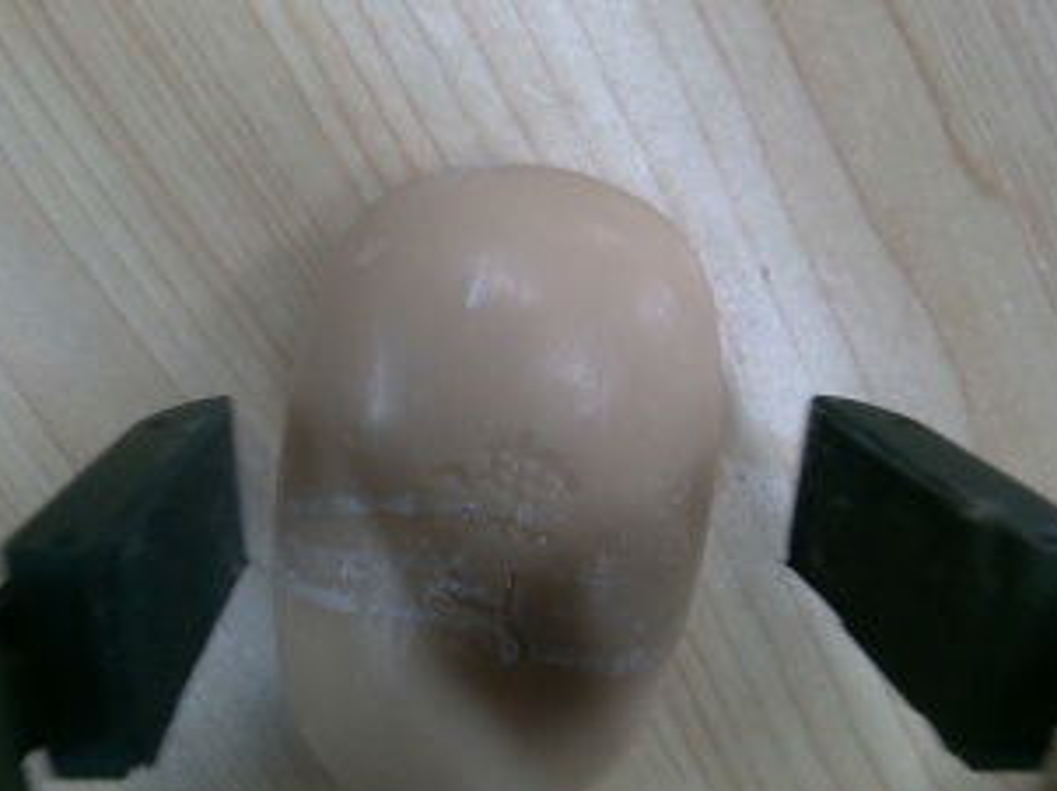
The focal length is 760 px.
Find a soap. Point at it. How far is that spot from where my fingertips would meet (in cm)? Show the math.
Where the fingertips would meet: at (534, 463), depth ≈ 11.2 cm
Soap: at (505, 442), depth ≈ 7.8 cm
Ahead = object depth - fingertip depth = 7.8 - 11.2 = -3.4 cm
Right of the fingertips ≈ -0.6 cm
Down from the fingertips ≈ -0.4 cm
Total distance = √(ahead² + right² + down²) = √((-3.4)² + (-0.6)² + (-0.4)²) = 3.5 cm
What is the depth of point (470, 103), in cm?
10.8
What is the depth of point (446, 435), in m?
0.08
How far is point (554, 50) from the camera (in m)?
0.11
